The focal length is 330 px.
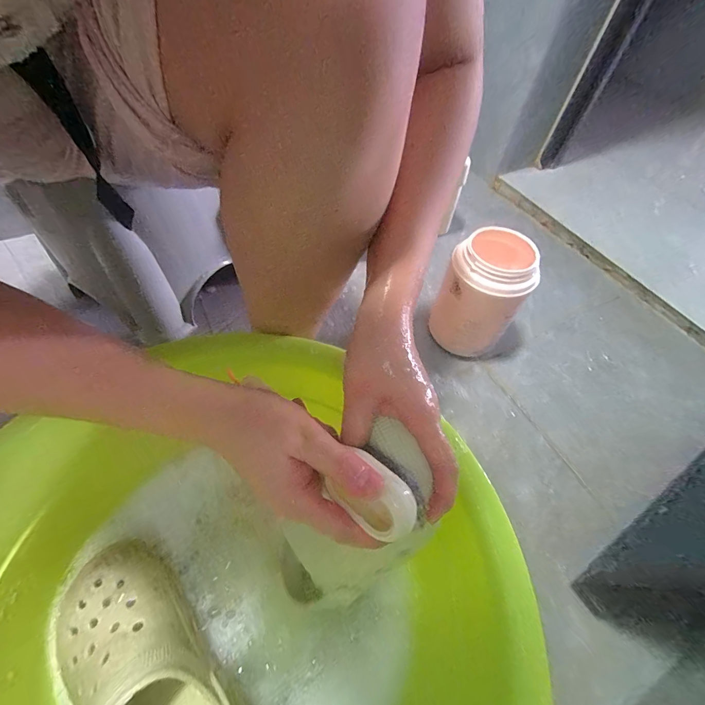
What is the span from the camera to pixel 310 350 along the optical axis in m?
0.346

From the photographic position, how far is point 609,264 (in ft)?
2.279

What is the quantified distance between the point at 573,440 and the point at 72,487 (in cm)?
64.5

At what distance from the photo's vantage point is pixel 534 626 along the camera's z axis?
23.3 centimetres

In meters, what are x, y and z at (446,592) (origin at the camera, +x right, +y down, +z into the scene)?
(0.086, 0.218, 0.299)

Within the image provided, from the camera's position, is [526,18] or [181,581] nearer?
[181,581]

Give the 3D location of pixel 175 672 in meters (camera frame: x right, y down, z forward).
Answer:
(-0.145, 0.262, 0.269)

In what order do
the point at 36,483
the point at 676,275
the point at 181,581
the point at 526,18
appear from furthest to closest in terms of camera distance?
the point at 676,275 > the point at 526,18 > the point at 181,581 > the point at 36,483

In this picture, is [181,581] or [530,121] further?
[530,121]

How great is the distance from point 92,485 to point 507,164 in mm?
1036

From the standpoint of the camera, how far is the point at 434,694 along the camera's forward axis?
0.285 m

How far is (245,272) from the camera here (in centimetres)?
30.5

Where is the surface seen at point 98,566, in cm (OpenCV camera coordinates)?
(-25.0, 21.0, 32.2)

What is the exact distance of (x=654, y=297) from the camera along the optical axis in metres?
0.644

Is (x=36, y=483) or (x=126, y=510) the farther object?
(x=126, y=510)

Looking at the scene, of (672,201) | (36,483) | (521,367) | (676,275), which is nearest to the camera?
(36,483)

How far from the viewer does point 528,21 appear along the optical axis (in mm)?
636

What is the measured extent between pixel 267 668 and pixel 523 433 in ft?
1.433

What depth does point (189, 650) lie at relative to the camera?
0.296 meters

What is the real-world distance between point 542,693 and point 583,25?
0.966 m

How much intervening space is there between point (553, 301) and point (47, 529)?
32.35 inches

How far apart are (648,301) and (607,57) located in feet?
1.690

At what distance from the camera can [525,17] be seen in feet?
2.087
